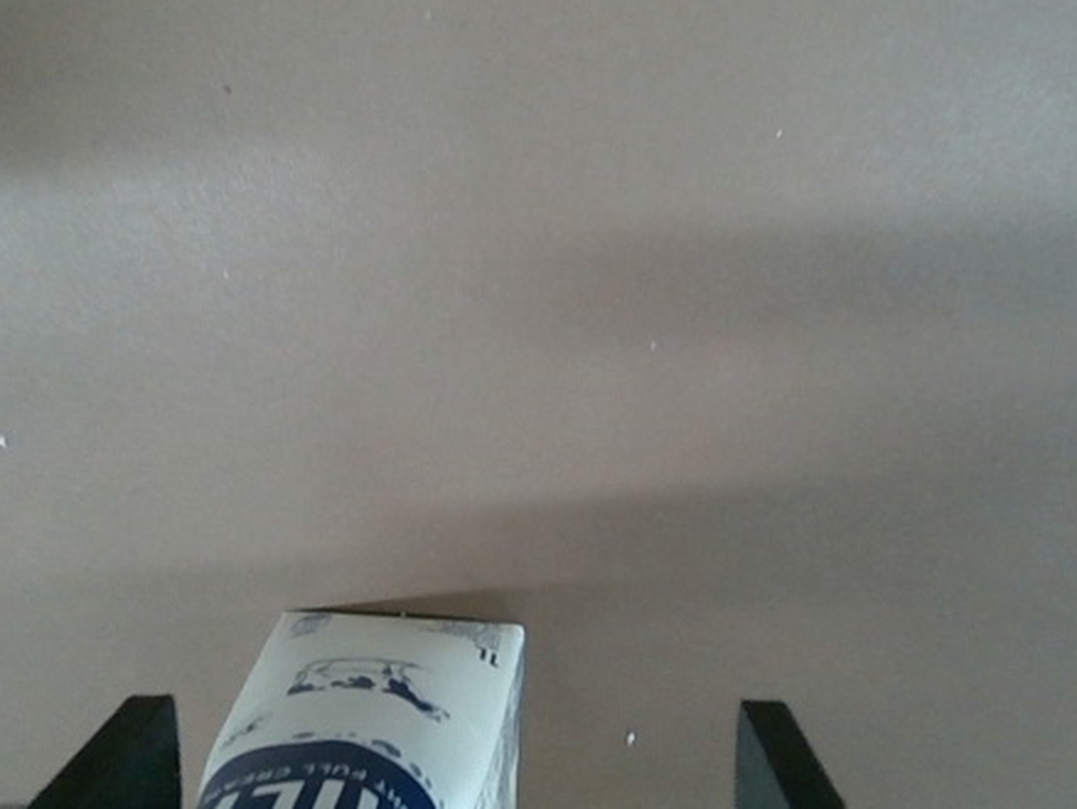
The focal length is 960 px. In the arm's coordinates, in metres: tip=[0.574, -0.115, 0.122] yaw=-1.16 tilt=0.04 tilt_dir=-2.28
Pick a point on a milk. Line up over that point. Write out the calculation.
Milk: at (370, 783)
Spot straight below the gripper: (475, 544)
Gap right in the picture: about -0.017 m
Gap up in the picture: about -0.012 m
Picture right, in the arm's axes = (cos(yaw), sin(yaw)) = (cos(-1.16), sin(-1.16)) = (0.399, -0.917)
Picture up, in the arm's axes = (-sin(yaw), cos(yaw)) = (0.917, 0.399)
Move = gap right * picture right + gap up * picture up = -0.017 * (0.399, -0.917) + (-0.012) * (0.917, 0.399) = (-0.018, 0.011) m
New position = tip + move = (0.574, -0.115) + (-0.018, 0.011) = (0.556, -0.104) m
Length of the move = sqrt((-0.018)^2 + 0.011^2) = 0.021 m
Lined up before moving (within 0.02 m)? 0.021 >= 0.02, so no
